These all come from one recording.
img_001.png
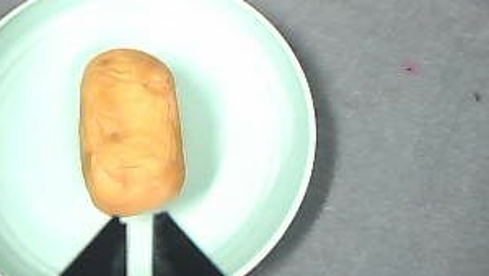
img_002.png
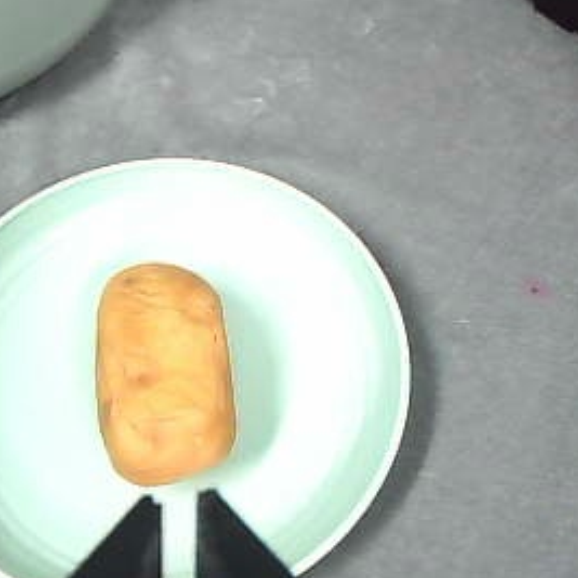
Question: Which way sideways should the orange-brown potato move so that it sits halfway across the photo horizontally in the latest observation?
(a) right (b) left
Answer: a

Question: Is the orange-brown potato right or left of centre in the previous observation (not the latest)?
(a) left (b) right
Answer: a

